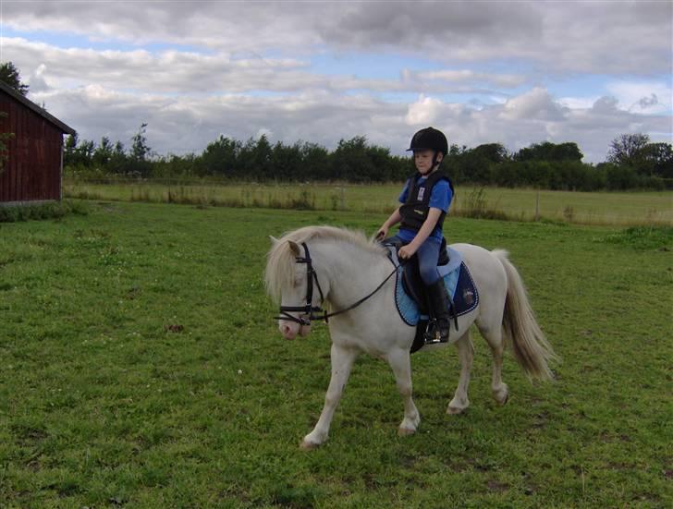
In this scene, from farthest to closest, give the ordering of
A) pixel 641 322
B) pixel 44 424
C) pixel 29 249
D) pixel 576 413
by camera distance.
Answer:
1. pixel 29 249
2. pixel 641 322
3. pixel 576 413
4. pixel 44 424

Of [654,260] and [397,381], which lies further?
[654,260]

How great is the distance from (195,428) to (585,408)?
3873mm

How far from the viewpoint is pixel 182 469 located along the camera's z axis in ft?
13.5

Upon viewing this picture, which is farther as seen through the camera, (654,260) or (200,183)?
(200,183)

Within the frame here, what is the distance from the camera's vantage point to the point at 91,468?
4035 millimetres

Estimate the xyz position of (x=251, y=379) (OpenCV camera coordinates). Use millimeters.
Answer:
(-929, 1371, 6105)

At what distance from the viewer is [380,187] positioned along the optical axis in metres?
40.9

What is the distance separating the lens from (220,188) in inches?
1265

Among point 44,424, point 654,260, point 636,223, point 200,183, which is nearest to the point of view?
point 44,424

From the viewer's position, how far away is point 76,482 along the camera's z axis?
3.84 meters

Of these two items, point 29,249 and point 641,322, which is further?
point 29,249

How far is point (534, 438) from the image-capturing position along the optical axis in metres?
5.06

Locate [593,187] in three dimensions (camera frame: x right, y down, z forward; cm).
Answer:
(2685, -704, 5797)

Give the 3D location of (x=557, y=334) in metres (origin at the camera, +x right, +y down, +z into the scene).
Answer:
(3.38, 1.23, 8.49)

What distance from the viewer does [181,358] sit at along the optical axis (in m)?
6.46

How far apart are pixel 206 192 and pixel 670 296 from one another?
82.0ft

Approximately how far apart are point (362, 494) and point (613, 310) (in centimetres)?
782

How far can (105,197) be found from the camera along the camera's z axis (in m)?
32.5

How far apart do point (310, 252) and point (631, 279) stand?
11.2m

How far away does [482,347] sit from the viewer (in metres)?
7.91

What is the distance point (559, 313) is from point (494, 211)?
59.6ft

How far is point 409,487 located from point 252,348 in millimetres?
3414
